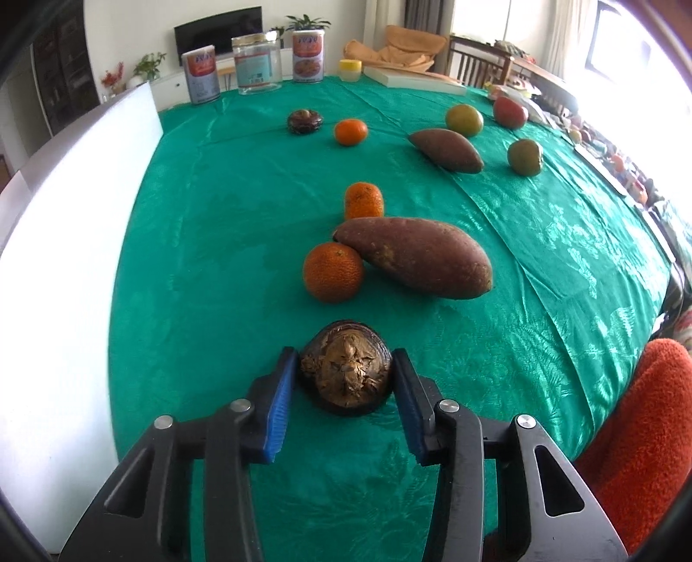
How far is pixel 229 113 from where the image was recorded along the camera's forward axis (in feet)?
1.063

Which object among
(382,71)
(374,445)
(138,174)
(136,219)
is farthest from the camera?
(382,71)

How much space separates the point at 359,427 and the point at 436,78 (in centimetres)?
64.9

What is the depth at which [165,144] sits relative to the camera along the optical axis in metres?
0.276

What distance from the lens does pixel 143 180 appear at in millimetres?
226

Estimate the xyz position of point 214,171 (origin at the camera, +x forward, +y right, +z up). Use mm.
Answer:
(224, -126, 112)

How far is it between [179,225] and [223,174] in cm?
7.1

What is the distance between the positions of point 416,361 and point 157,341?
14.8 centimetres

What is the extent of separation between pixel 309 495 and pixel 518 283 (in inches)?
7.18

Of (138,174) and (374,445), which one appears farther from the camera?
(138,174)

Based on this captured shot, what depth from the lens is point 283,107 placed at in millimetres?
329

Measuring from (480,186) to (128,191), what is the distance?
346 millimetres

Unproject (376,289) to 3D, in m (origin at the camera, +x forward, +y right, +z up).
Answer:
(0.154, 0.020, -0.002)

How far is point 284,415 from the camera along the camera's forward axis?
88 millimetres

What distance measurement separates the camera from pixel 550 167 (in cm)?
28.9

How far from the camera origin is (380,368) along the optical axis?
106mm

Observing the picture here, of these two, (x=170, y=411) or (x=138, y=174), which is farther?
(x=138, y=174)

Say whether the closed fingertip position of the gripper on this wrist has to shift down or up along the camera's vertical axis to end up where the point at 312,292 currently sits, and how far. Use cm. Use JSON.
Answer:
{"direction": "up", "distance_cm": 3.1}

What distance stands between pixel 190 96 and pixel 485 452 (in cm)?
62.5

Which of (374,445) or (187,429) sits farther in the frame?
(374,445)

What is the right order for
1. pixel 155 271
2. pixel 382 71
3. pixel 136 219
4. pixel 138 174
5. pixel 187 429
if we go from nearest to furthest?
pixel 187 429 < pixel 155 271 < pixel 136 219 < pixel 138 174 < pixel 382 71

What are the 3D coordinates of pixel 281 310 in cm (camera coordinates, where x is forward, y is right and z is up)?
(14.4, -3.4, -1.3)

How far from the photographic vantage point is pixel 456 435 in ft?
0.206

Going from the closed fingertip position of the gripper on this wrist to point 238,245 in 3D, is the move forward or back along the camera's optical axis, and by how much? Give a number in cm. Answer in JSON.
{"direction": "forward", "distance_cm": 4.0}

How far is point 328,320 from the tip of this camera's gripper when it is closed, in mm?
21

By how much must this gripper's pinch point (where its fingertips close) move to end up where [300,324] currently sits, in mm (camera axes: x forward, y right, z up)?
(10, -22, 15)

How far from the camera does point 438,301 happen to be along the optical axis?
0.496 feet
